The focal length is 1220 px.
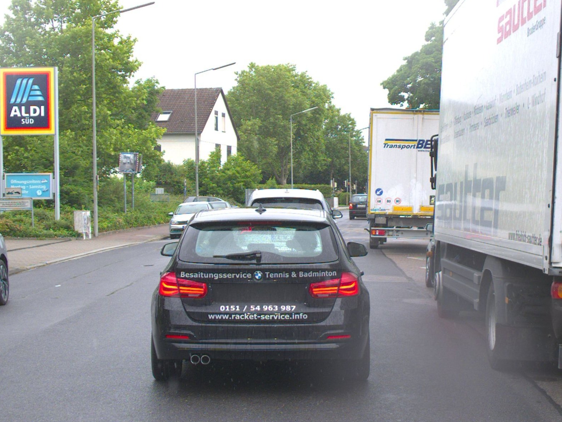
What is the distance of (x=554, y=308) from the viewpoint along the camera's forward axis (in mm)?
10246

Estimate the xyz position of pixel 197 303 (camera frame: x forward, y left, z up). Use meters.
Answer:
(9.12, 0.62, -0.69)

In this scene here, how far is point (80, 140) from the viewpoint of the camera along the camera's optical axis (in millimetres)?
53978

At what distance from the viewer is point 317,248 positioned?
954 cm

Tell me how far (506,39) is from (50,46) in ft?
150

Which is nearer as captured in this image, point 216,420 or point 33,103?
point 216,420

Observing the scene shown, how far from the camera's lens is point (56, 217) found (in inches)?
1870

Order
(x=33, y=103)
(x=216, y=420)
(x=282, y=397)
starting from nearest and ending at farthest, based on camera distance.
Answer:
1. (x=216, y=420)
2. (x=282, y=397)
3. (x=33, y=103)

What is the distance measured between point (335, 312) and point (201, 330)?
3.29 feet

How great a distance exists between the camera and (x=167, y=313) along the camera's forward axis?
910 centimetres

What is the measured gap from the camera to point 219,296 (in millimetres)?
9193

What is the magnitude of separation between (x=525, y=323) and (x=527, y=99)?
74.9 inches

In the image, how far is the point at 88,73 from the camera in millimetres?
54474

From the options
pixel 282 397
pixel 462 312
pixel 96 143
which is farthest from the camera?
pixel 96 143

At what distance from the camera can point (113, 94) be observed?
2279 inches

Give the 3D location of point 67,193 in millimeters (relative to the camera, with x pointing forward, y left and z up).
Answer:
(45053, 7861, 636)

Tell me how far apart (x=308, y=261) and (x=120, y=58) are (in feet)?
153

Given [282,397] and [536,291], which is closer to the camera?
[282,397]

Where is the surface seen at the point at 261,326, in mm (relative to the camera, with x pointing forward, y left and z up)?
(9049, 149, -849)

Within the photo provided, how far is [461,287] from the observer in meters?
14.3

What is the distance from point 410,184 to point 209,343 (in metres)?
23.6

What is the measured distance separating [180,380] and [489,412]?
2378 mm

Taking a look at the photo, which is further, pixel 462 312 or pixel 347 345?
pixel 462 312
